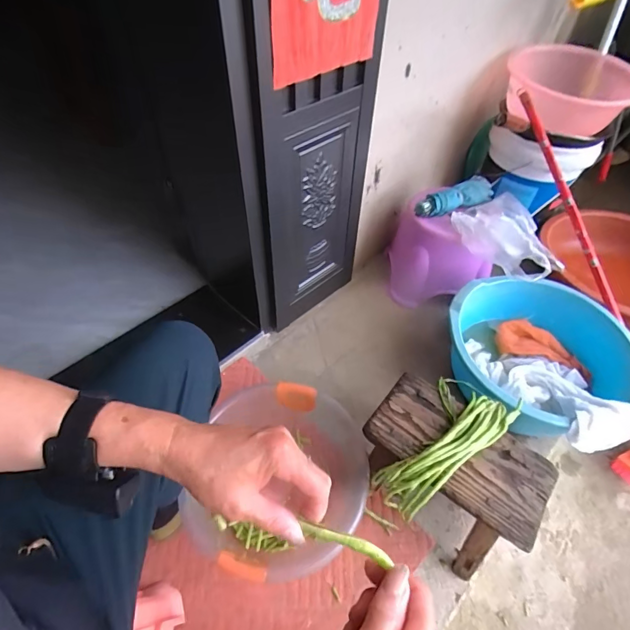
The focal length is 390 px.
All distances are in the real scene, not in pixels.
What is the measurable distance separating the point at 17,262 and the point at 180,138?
19.56 inches

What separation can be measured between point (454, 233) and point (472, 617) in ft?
2.347

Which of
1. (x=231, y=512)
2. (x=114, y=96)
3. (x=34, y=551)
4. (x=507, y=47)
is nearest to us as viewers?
(x=231, y=512)

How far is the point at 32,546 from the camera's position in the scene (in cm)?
31.3

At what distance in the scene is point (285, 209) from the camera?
2.182 ft

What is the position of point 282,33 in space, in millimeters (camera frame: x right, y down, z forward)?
(-36, -312, 434)

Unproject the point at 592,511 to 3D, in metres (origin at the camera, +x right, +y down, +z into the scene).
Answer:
(0.543, 0.383, 0.764)

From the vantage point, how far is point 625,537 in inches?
29.03

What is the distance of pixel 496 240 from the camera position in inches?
30.70

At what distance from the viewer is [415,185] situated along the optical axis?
897 mm

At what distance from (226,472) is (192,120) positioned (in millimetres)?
614

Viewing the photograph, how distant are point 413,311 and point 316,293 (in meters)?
0.237

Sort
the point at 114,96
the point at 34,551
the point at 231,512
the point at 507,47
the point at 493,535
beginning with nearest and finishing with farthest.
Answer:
1. the point at 231,512
2. the point at 34,551
3. the point at 493,535
4. the point at 114,96
5. the point at 507,47

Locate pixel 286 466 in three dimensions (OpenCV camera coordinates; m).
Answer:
(-0.021, 0.110, 0.284)

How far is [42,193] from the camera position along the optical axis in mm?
838

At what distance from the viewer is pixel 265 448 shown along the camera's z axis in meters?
0.286

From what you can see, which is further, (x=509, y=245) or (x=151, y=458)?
(x=509, y=245)

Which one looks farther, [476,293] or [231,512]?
[476,293]

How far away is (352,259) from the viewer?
0.914 m

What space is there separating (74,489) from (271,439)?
0.494 feet

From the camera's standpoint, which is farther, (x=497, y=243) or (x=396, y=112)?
(x=497, y=243)

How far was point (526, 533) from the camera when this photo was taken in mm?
533

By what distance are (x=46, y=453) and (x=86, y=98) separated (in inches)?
25.47
